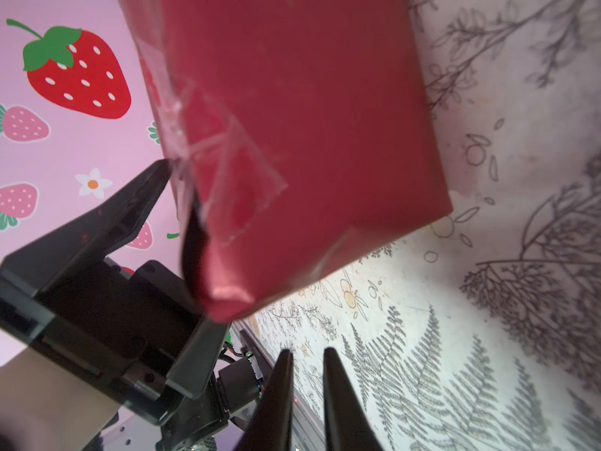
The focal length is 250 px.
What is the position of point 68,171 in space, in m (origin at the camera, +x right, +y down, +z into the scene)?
(-0.496, -0.110, 0.555)

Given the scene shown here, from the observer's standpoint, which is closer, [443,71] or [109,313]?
[443,71]

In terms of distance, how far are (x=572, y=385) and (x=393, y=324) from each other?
0.216ft

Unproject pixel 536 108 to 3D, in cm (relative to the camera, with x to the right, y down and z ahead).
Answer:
(6.0, -2.8, 6.1)

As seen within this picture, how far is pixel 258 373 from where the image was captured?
423 mm

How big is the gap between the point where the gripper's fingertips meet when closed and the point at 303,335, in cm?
15.3

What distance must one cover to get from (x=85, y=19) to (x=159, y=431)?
30.21 inches

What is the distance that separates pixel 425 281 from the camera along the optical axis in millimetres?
104

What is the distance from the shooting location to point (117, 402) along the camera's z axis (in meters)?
0.136

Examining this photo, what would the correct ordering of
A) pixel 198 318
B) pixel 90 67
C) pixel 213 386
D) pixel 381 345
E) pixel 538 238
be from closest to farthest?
1. pixel 538 238
2. pixel 381 345
3. pixel 198 318
4. pixel 213 386
5. pixel 90 67

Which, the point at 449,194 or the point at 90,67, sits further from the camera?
the point at 90,67

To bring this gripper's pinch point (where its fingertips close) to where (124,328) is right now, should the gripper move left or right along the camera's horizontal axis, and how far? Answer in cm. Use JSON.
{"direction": "left", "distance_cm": 9.8}

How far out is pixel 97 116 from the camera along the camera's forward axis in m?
0.575

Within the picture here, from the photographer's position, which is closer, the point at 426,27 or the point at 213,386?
the point at 426,27

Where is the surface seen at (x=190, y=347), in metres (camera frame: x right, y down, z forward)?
(-0.057, 0.059, 0.134)

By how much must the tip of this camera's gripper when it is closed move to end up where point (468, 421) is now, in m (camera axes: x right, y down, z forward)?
(0.067, 0.027, 0.007)

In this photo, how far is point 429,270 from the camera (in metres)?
0.101

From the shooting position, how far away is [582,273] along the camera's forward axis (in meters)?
0.062

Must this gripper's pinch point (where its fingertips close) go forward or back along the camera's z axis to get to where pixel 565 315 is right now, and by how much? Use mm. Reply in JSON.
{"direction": "back", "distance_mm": 29}

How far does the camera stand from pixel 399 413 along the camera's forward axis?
0.464ft

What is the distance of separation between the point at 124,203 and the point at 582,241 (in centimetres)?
16.7

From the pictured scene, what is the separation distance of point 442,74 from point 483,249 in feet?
0.180

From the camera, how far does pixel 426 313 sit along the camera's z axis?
10.8cm

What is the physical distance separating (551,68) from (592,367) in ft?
0.237

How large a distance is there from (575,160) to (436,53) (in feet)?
0.158

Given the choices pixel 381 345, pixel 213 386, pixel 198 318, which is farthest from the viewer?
pixel 213 386

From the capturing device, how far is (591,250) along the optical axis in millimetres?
59
